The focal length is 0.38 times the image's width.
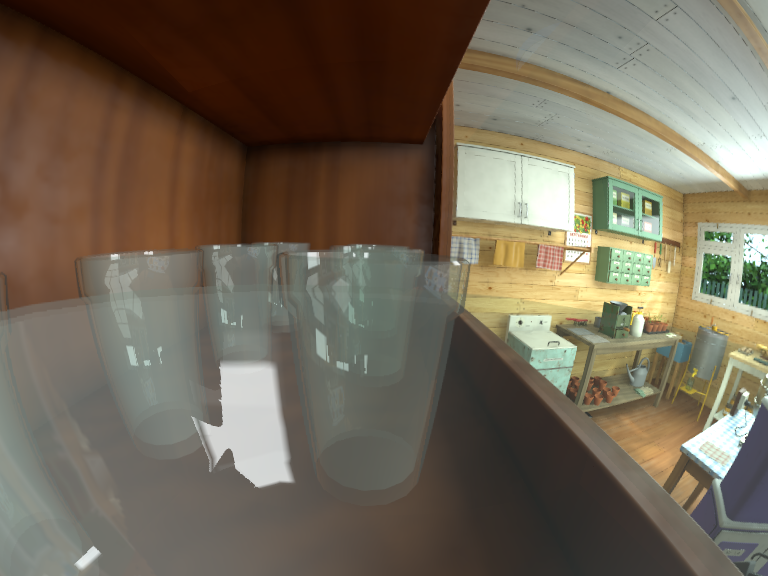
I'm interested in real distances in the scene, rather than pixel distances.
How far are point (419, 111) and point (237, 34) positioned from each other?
20.9cm

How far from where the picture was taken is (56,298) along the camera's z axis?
0.105 m

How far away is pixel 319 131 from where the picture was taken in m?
0.350

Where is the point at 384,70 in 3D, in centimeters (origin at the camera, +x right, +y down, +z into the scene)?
(0.0, -18.6, 19.9)

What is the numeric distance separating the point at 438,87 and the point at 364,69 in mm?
72

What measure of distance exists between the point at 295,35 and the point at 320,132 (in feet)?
0.707

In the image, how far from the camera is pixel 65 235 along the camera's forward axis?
0.363 feet

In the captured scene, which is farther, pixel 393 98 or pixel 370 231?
pixel 370 231

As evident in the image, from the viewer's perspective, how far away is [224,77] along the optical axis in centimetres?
18.4

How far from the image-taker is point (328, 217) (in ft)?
1.365

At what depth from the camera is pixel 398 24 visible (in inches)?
5.33

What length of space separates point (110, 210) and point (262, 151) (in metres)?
0.288

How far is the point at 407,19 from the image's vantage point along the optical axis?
13.0 cm

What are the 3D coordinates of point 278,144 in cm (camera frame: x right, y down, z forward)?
(-16.6, -22.5, 39.5)

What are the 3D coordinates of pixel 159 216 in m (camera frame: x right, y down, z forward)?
(-0.224, -0.071, 0.221)

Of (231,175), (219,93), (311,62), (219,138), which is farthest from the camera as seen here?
(231,175)

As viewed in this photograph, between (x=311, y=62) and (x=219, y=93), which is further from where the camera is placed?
(x=219, y=93)

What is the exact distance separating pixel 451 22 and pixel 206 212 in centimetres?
33.3

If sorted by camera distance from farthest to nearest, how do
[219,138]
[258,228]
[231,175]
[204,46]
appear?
[258,228], [231,175], [219,138], [204,46]

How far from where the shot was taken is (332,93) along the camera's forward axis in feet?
0.793

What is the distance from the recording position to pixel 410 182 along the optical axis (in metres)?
0.409

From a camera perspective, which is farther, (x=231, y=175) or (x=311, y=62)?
(x=231, y=175)

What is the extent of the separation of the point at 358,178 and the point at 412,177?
80 millimetres
